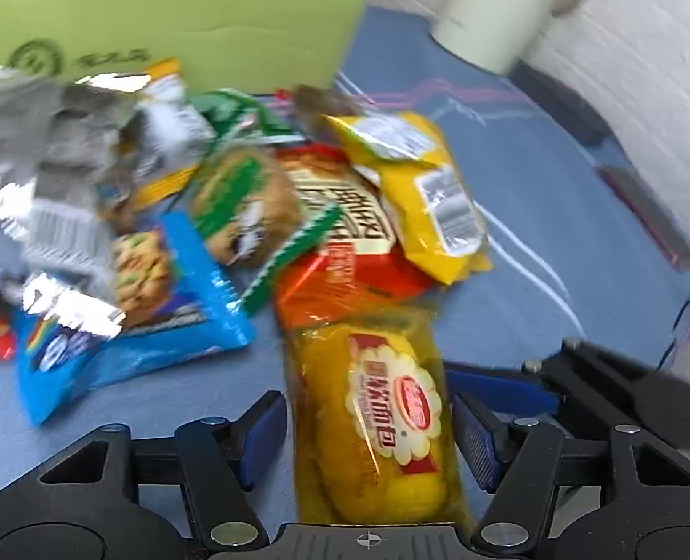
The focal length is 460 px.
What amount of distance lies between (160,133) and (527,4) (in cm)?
51.7

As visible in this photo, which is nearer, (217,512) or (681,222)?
(217,512)

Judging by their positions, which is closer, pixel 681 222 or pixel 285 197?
pixel 285 197

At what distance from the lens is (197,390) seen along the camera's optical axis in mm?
169

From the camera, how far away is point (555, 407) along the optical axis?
0.161m

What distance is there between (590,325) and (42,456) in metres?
0.316

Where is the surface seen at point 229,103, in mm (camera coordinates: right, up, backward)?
(-68, 103, -250)

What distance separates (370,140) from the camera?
204 mm

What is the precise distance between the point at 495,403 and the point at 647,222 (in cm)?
39.3

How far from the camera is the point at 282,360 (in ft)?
0.626

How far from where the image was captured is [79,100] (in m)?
0.147

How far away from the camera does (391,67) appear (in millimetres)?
446

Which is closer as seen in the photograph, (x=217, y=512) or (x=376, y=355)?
(x=217, y=512)

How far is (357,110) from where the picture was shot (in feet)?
0.974

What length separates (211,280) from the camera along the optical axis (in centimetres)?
18.0

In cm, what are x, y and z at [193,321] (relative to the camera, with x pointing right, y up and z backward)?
(-5.7, -1.5, -16.7)

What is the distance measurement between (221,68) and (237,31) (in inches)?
1.13
